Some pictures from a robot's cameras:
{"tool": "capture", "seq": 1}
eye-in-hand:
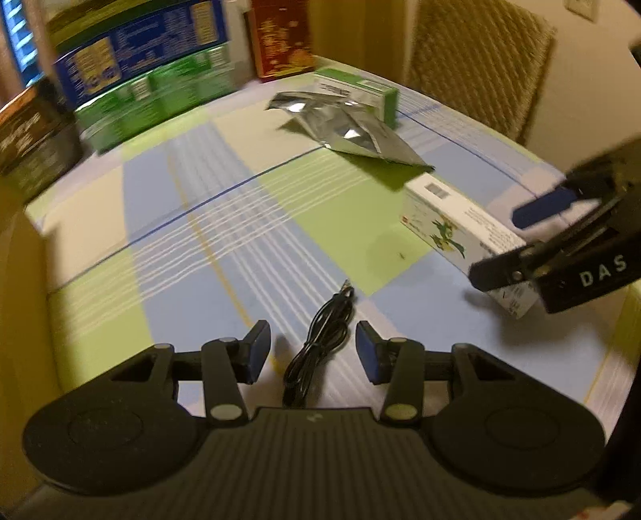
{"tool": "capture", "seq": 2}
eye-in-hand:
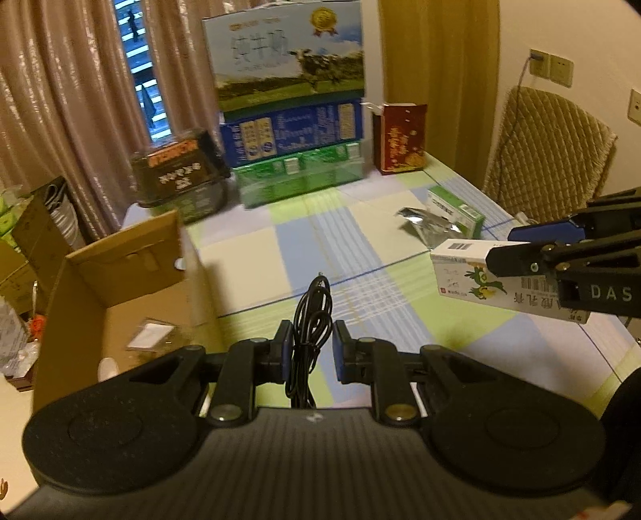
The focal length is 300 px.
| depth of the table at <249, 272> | 18.5 in |
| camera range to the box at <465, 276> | 7.6 in |
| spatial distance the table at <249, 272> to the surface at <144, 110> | 51.1 in |
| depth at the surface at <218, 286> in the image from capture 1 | 8.4 in |
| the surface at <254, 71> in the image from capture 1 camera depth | 18.5 in |
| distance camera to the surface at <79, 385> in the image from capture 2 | 10.6 in |
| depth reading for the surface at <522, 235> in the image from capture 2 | 6.4 in |
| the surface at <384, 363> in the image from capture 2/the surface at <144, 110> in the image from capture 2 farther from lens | the surface at <144, 110> in the image from capture 2 |
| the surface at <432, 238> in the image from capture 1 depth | 8.5 in |
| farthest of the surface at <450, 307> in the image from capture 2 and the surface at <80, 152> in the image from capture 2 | the surface at <80, 152> in the image from capture 2 |
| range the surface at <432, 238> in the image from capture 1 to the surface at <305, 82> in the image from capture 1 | 14.9 in |
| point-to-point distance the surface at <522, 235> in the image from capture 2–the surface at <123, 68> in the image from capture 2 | 61.7 in |
